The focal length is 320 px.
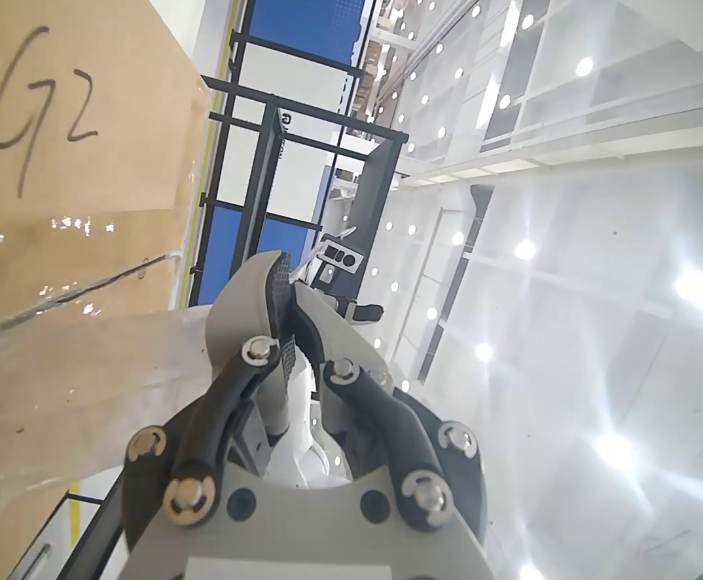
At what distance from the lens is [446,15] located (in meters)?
4.279

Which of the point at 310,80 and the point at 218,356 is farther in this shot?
the point at 310,80

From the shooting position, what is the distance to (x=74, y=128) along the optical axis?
82 millimetres

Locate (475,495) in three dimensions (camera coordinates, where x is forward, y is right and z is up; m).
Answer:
(0.068, 0.026, -0.043)

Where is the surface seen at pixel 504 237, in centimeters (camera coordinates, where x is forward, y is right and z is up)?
(480.2, 221.3, 76.7)

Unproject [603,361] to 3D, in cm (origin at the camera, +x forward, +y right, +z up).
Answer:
(427.1, 322.0, -91.4)

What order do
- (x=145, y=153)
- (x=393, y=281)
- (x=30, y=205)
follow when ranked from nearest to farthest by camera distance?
(x=30, y=205) < (x=145, y=153) < (x=393, y=281)

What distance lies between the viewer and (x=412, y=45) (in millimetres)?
4697

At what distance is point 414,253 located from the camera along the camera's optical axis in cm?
571.0

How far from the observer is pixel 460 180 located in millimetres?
5244

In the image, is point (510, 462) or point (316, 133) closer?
point (316, 133)

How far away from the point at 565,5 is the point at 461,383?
200.09 inches

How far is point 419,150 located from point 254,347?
18.905 feet

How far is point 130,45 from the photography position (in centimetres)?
9.7

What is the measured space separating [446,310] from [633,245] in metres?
2.462

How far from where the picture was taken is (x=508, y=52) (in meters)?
4.207

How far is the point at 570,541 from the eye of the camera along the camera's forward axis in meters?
3.955

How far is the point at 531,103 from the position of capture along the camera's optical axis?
425.2 cm

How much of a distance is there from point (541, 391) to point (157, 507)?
17.169ft

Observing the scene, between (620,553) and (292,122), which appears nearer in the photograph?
(292,122)

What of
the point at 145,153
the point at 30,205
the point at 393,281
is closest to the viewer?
the point at 30,205

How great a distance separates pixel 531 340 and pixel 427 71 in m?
4.347

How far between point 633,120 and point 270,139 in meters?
4.708
